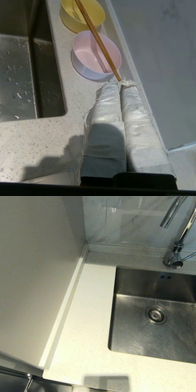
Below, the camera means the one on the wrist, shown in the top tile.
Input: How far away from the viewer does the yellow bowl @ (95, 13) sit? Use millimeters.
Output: 460 mm
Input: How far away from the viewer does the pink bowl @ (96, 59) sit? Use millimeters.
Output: 443 mm
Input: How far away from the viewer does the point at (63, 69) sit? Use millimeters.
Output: 403 mm
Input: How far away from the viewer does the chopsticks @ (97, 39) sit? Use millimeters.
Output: 411 mm
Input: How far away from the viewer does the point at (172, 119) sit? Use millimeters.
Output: 373 mm
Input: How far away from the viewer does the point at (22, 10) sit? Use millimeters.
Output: 548 mm
